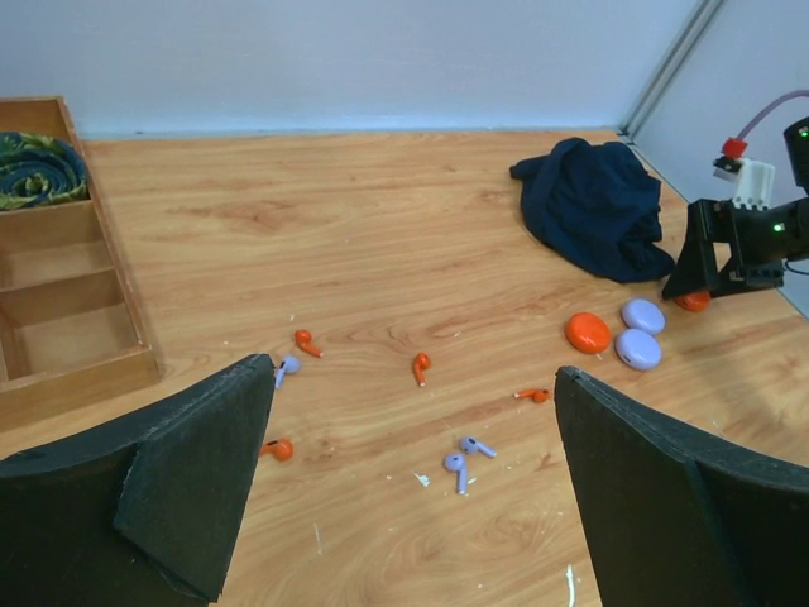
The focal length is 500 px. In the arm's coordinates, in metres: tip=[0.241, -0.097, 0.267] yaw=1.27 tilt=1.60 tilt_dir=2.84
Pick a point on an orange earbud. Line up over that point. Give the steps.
Orange earbud: pixel (301, 335)
Where the gripper would land: (324, 576)
Error right in the picture ≈ -0.048 m
Error up in the picture ≈ 0.191 m
Picture right, in the arm's axes = (cos(yaw), sin(yaw)) = (cos(1.27), sin(1.27)) = (0.296, 0.955)
Picture up, in the arm's axes = (-sin(yaw), cos(yaw)) = (-0.955, 0.296)
Move = error right · picture right + error up · picture up = -0.048 · (0.296, 0.955) + 0.191 · (-0.955, 0.296) = (-0.197, 0.011) m
Goal = tip + move = (0.241, -0.097) + (-0.197, 0.011) = (0.044, -0.086) m
Distance to move = √((-0.197)² + 0.011²) = 0.197 m
Lined up already (within 0.02 m)? 0.197 ≥ 0.02, so no
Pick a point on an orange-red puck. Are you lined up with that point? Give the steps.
Orange-red puck: pixel (588, 331)
Where the gripper would land: (324, 576)
Error right in the picture ≈ 0.246 m
Error up in the picture ≈ 0.251 m
Picture right, in the arm's axes = (cos(yaw), sin(yaw)) = (cos(1.27), sin(1.27)) = (0.296, 0.955)
Picture up, in the arm's axes = (-sin(yaw), cos(yaw)) = (-0.955, 0.296)
Move = error right · picture right + error up · picture up = 0.246 · (0.296, 0.955) + 0.251 · (-0.955, 0.296) = (-0.167, 0.309) m
Goal = tip + move = (0.241, -0.097) + (-0.167, 0.309) = (0.074, 0.212) m
Distance to move = √((-0.167)² + 0.309²) = 0.351 m
Lined up (within 0.02 m)? 0.351 ≥ 0.02, so no
